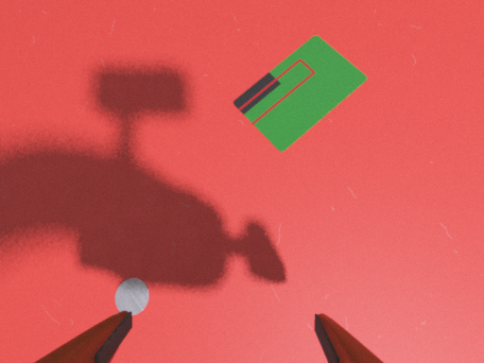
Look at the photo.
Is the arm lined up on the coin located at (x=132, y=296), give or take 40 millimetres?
No

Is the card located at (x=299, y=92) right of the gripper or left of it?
I'd say right.

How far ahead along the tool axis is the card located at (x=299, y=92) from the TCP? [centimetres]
Estimated 7.4 centimetres.

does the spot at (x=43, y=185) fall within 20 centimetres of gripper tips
Yes

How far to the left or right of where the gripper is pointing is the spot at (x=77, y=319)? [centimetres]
9.6 centimetres left, roughly.

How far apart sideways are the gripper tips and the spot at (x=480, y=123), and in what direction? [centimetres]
For the spot at (x=480, y=123): 17.0 centimetres right.

